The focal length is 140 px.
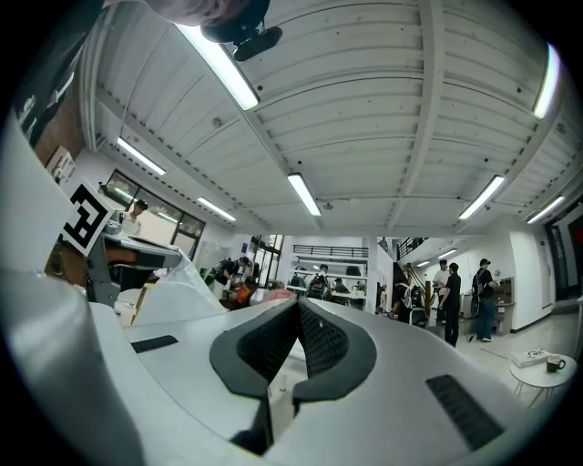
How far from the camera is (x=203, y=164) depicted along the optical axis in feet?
7.244

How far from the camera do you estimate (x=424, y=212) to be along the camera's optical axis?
238.3cm

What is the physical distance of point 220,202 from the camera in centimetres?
357.8

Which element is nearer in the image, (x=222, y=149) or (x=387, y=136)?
(x=387, y=136)

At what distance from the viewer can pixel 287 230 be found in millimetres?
4542

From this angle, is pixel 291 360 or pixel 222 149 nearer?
pixel 291 360

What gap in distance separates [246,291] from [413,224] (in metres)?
4.317

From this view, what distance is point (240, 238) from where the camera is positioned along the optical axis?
580.9cm

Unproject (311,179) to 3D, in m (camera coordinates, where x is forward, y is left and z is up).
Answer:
(2.332, -0.225, 0.940)

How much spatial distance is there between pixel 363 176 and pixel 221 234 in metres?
5.313

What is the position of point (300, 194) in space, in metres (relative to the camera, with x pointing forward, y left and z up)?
(2.154, -0.029, 0.619)

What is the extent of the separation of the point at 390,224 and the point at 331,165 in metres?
2.149

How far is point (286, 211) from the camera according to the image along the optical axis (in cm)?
361.8

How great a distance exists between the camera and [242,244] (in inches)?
231.16

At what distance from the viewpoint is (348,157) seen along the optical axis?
5.687ft

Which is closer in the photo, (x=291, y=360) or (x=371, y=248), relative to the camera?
(x=291, y=360)

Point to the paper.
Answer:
(171,288)

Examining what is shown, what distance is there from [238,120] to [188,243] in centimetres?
462.5
